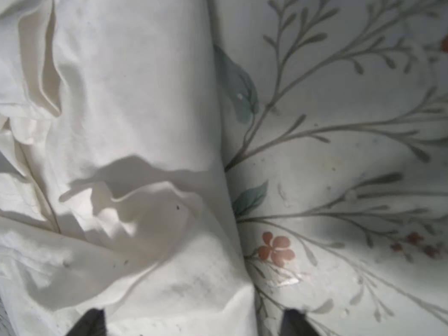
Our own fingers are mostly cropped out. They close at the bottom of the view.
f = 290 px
- Do I correct left or right to get aligned with the white cloth at [62, 0]? Answer in a sentence.
- In the photo, the white cloth at [62, 0] is found to the left of the gripper.
- If we only count the gripper's forward direction, how far is the white cloth at [62, 0] from the fingertips? Answer in a sentence.
- The approach-axis offset between the TCP and the white cloth at [62, 0] is 8.5 cm.
- What vertical correction in the tool frame aligns the tool tip with the white cloth at [62, 0]? Answer in a sentence.
- For the arm to point straight at the white cloth at [62, 0], its up/down shift in the gripper's own frame is 8.9 cm up.
